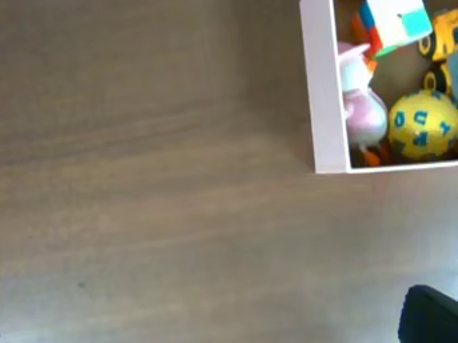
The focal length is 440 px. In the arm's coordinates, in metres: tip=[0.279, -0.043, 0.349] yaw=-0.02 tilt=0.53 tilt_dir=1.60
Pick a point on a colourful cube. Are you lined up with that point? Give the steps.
Colourful cube: pixel (390, 19)
Going straight down, the gripper lands at: (208, 215)
Gap right in the image ≈ 0.171 m
Gap up in the image ≈ 0.190 m
Image right, in the arm's axes = (cos(yaw), sin(yaw)) = (cos(-0.02), sin(-0.02)) = (1.000, -0.020)
Image up, in the arm's axes = (-sin(yaw), cos(yaw)) = (0.020, 1.000)
Move = gap right * image right + gap up * image up = 0.171 * (1.000, -0.020) + 0.190 * (0.020, 1.000) = (0.175, 0.187) m
New position = tip + move = (0.279, -0.043) + (0.175, 0.187) = (0.454, 0.144) m
Distance to move = sqrt(0.175^2 + 0.187^2) = 0.256 m
Lined up (within 0.02 m)? 0.256 >= 0.02, so no
